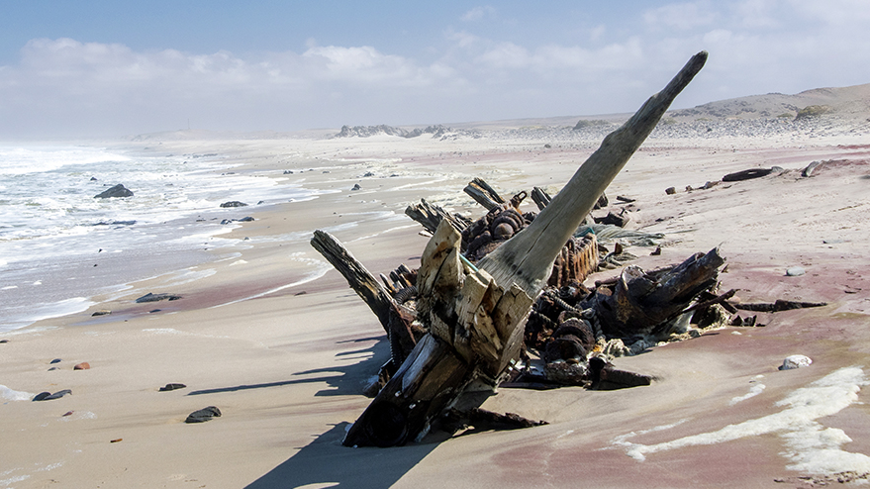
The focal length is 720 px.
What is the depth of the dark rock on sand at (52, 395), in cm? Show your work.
Edges: (33, 397), (71, 393)
True span ≈ 30.1 cm
Apparent span = √((71 - 33)² + (397 - 393)²) = 38 px
Distance = focal length · true span / apparent span = 720 · 30.1 / 38 = 570.3 cm
